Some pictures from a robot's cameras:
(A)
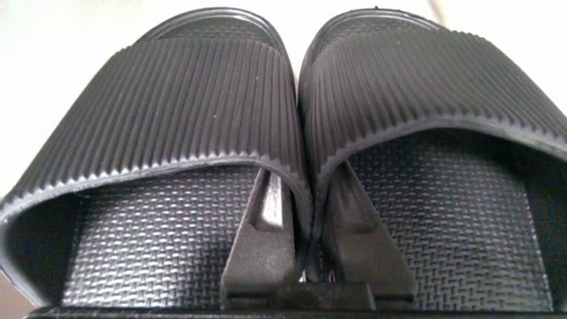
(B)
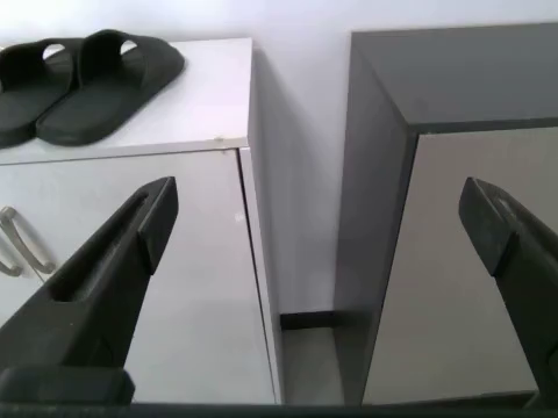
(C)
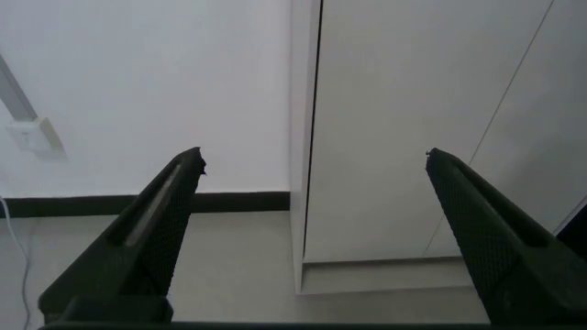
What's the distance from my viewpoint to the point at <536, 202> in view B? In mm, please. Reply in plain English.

Looks like 472 millimetres.

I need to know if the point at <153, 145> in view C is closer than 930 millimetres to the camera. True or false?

true

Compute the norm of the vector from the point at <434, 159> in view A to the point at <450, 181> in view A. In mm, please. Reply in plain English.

I get 14 millimetres.

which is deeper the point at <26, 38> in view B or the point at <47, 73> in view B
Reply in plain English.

The farther one is the point at <26, 38> in view B.

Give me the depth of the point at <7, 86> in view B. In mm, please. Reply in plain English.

Estimated at 465 millimetres.

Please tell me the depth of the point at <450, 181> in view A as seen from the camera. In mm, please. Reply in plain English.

Looks like 154 millimetres.

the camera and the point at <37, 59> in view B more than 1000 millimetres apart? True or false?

false

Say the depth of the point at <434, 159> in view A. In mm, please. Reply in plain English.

I'd say 158 millimetres.

